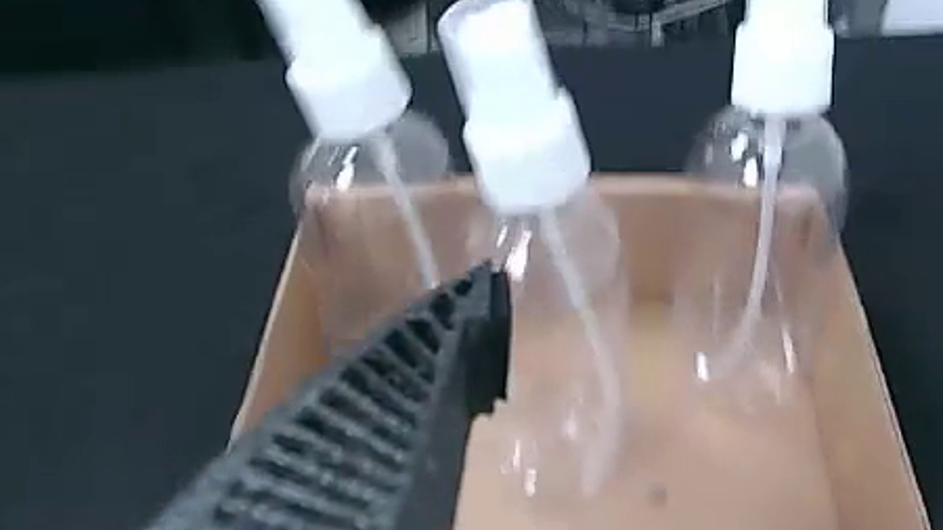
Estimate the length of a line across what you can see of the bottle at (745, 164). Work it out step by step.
Real span ≈ 4.5 cm
Edge pixels: (688, 159), (845, 173)
Apparent span = √((845 - 688)² + (173 - 159)²) = 158 px
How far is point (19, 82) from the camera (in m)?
0.37
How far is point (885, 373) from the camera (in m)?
0.29
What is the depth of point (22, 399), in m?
0.28
